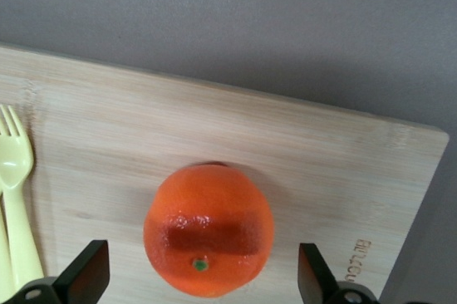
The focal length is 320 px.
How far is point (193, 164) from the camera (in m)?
0.211
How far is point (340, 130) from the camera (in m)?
0.199
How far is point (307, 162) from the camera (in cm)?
20.7
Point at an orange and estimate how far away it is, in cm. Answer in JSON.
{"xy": [209, 220], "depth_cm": 16.5}
